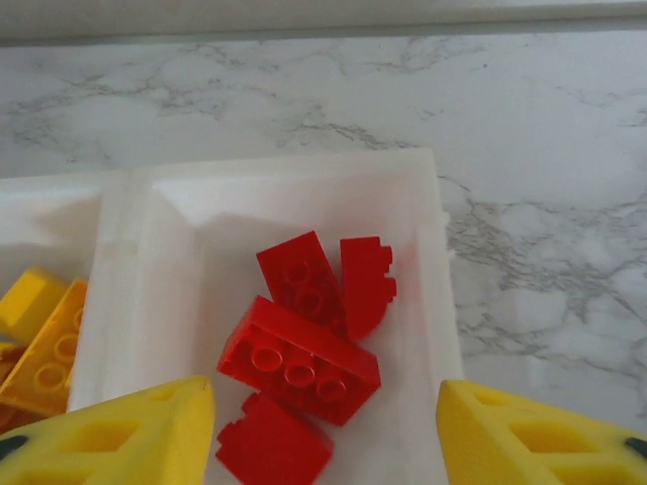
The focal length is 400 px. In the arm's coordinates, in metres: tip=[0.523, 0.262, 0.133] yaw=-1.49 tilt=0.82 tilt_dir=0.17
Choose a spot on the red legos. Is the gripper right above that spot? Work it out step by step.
Red legos: at (300, 360)
Going straight down, the gripper lands at: (343, 403)
Error right in the picture ≈ -0.016 m
Error up in the picture ≈ 0.015 m
Picture right, in the arm's axes = (cos(yaw), sin(yaw)) = (cos(-1.49), sin(-1.49)) = (0.081, -0.997)
Picture up, in the arm's axes = (-sin(yaw), cos(yaw)) = (0.997, 0.081)
Move = error right × picture right + error up × picture up = -0.016 × (0.081, -0.997) + 0.015 × (0.997, 0.081) = (0.014, 0.017) m
Goal = tip + move = (0.523, 0.262) + (0.014, 0.017) = (0.537, 0.279) m
Distance to move = √(0.014² + 0.017²) = 0.022 m
Lined up (within 0.02 m)? 0.022 ≥ 0.02, so no
